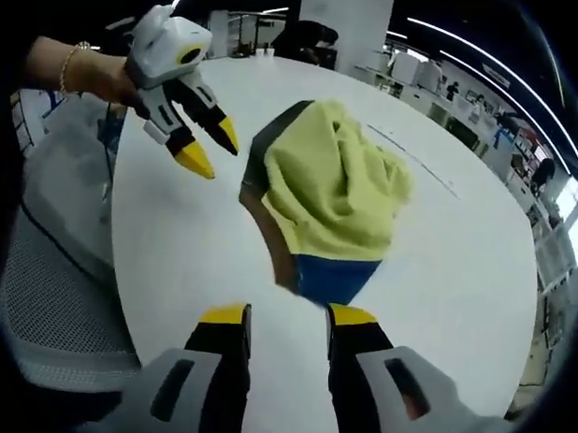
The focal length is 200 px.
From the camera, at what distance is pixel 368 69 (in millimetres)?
1881

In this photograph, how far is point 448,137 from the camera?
581 mm

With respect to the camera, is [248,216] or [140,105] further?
[248,216]

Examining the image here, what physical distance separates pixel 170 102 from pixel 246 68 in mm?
950

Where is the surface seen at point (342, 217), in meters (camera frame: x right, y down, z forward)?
(0.056, 0.001, 0.203)

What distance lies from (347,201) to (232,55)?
179.4 centimetres

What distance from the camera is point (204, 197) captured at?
0.238 m

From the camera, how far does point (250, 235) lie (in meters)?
0.212

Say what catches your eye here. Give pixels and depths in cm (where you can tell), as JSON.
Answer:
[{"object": "template", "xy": [258, 149], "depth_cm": 28.7}, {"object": "garment", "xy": [338, 186], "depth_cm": 21.8}, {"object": "grey mesh chair", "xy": [48, 303]}, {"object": "table", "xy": [179, 256], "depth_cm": 18.4}]

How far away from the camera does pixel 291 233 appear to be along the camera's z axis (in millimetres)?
214

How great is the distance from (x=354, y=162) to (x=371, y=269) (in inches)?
4.80

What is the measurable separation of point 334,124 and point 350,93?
1.905 ft

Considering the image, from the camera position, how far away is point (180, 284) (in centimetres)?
16.6

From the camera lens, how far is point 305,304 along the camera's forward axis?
0.171 meters

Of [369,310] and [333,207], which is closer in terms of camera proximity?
[369,310]

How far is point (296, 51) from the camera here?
171.4 cm

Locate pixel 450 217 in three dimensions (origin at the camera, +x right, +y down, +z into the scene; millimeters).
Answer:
(291, 1, 270)

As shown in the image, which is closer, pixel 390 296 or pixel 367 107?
pixel 390 296
